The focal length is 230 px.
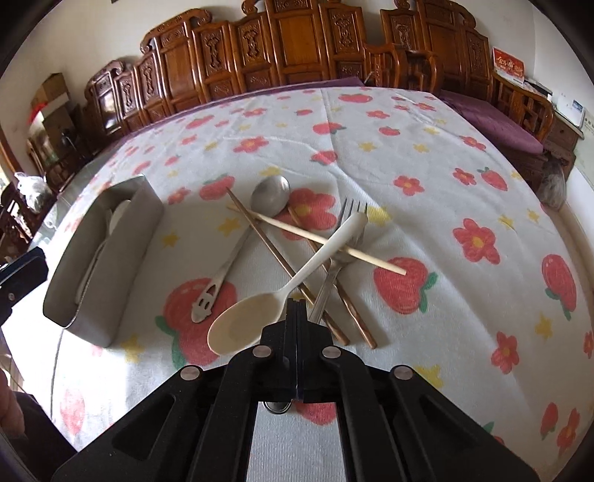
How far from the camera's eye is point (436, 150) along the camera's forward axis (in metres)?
0.264

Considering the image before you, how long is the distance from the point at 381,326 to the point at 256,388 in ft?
0.356

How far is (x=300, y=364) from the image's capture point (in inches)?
3.01

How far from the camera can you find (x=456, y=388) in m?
0.107

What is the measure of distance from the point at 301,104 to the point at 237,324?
459mm

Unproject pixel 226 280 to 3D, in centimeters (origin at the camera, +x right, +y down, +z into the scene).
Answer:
(-6.0, 2.6, 18.9)

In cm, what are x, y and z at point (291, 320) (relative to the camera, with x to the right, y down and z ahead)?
(-0.2, 3.2, 10.2)

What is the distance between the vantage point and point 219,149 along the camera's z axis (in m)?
0.343

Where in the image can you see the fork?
[336, 256]

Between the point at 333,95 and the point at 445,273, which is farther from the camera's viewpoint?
the point at 333,95

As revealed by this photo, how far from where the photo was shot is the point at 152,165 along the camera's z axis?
0.374 metres

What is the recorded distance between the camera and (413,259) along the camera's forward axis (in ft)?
0.567

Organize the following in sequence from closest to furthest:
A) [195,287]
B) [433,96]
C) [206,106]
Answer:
[195,287], [433,96], [206,106]

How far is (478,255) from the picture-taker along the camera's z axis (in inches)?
6.37

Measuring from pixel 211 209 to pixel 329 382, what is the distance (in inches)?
8.99

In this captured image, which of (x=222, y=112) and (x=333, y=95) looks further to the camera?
(x=222, y=112)

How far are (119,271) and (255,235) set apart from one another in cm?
15.0

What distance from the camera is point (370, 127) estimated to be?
31.9 centimetres
